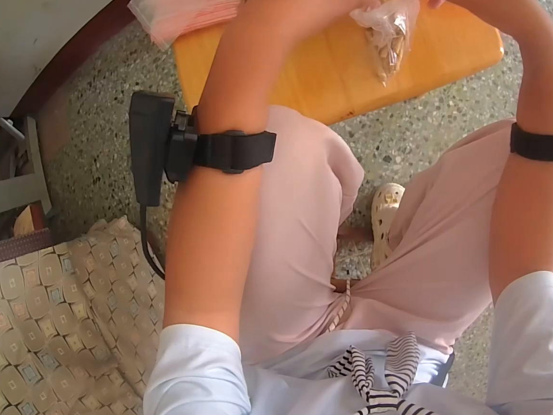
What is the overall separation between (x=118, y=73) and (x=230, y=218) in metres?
0.935

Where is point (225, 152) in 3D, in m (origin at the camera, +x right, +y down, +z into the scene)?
(-0.032, -0.034, 0.181)

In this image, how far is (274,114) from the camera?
0.230m

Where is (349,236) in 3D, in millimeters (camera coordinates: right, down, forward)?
(198, 80, 782)

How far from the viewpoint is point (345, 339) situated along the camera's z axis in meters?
0.340

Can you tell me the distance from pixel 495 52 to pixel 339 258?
0.656 meters

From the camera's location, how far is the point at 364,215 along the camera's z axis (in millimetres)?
767

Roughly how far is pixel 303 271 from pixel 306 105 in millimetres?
187

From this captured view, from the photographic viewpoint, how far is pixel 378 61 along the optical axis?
0.290 meters

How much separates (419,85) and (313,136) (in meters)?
0.164

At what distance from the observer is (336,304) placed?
1.288 ft

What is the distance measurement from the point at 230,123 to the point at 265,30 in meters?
0.064

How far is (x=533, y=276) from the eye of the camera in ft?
0.580

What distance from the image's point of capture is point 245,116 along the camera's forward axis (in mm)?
184

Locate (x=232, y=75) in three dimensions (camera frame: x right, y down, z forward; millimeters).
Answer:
(-31, -83, 175)

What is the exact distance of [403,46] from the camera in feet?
0.880

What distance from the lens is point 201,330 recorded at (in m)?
0.206
